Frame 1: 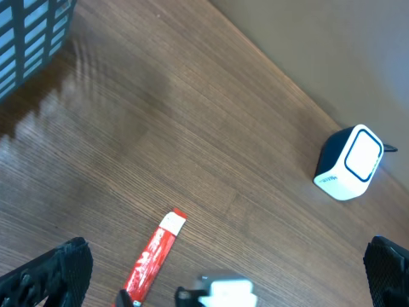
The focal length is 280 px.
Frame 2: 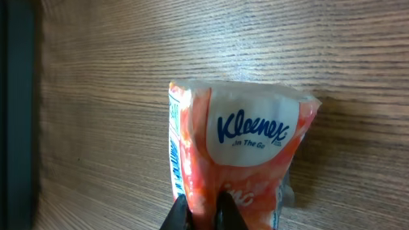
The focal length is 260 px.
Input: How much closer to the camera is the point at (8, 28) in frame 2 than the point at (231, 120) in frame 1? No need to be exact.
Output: 160 millimeters.
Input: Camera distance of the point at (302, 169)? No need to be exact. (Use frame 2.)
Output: About 128 millimeters.
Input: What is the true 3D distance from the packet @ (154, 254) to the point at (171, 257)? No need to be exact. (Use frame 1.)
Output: About 25 millimeters.
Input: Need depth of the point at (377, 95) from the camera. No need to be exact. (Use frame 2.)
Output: About 108 millimeters.
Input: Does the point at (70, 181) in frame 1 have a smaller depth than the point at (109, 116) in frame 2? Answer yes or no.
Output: No.
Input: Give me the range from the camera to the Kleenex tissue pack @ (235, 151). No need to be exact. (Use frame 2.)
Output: About 88 millimeters.
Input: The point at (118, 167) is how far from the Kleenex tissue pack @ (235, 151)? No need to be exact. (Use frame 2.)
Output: About 159 millimeters.
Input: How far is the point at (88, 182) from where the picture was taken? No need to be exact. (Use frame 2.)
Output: About 250 millimeters.
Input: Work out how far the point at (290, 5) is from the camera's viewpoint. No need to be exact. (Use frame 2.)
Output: About 130 millimeters.
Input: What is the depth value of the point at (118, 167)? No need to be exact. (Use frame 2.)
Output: About 221 millimeters.
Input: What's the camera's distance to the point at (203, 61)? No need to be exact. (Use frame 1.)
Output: About 466 millimeters.
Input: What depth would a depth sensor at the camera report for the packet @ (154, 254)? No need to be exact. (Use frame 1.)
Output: About 343 millimeters.
